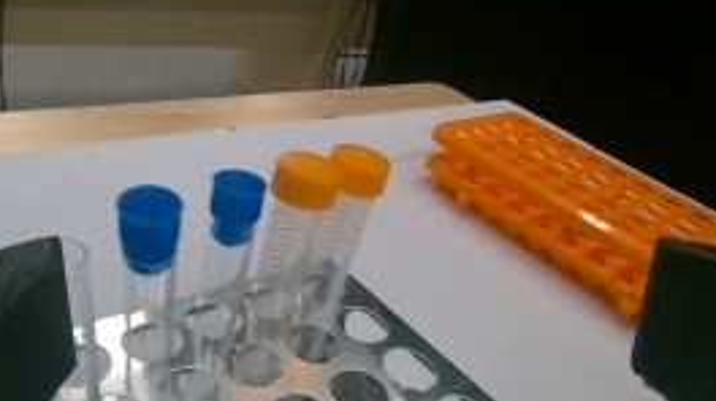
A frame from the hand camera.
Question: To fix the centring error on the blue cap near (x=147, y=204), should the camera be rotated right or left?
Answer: left

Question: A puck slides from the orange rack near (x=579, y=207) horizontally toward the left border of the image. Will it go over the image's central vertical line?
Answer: yes

